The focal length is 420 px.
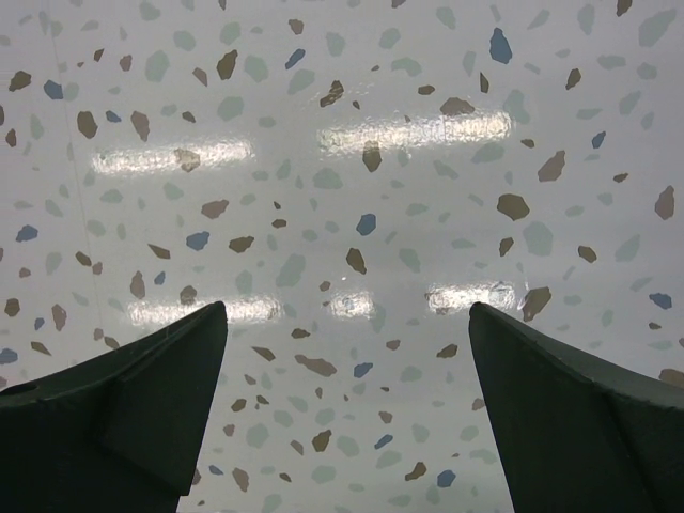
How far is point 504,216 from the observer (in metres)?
0.276

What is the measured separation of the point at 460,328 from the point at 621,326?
0.350 feet

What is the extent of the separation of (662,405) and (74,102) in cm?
36.0

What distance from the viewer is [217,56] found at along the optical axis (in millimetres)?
278

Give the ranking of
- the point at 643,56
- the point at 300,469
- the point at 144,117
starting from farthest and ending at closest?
the point at 300,469
the point at 144,117
the point at 643,56

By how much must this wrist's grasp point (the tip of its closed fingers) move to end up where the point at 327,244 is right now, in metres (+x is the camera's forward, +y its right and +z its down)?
(0.141, -0.014, -0.031)

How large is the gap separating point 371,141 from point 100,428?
237 mm

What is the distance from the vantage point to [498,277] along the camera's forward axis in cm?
28.2

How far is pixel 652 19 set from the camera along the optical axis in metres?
0.249

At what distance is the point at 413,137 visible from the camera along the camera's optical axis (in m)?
0.274

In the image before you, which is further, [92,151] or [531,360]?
[92,151]

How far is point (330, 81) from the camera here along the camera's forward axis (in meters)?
0.273

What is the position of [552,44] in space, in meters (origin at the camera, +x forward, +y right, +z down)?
(0.256, 0.124, -0.135)

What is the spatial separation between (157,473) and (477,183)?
0.241 m

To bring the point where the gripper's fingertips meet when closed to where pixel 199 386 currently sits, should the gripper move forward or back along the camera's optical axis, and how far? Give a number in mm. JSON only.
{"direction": "back", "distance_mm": 27}

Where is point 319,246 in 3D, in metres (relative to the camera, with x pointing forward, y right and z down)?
(0.291, -0.022, -0.012)

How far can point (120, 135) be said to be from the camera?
11.54 inches

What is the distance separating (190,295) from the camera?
1.007 ft

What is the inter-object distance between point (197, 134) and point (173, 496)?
0.243m

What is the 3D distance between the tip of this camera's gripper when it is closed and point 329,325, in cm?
15.3

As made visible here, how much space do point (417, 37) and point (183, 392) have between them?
0.249 metres

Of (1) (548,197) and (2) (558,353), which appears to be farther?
(1) (548,197)

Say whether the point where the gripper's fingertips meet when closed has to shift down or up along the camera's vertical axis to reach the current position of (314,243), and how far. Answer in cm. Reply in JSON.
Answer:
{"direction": "up", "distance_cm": 3.2}

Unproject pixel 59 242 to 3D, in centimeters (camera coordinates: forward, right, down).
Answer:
(31.1, -21.8, -1.6)

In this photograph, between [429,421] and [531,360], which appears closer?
[531,360]

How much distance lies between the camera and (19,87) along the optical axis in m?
0.295

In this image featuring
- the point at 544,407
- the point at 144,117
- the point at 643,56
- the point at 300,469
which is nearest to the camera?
the point at 544,407
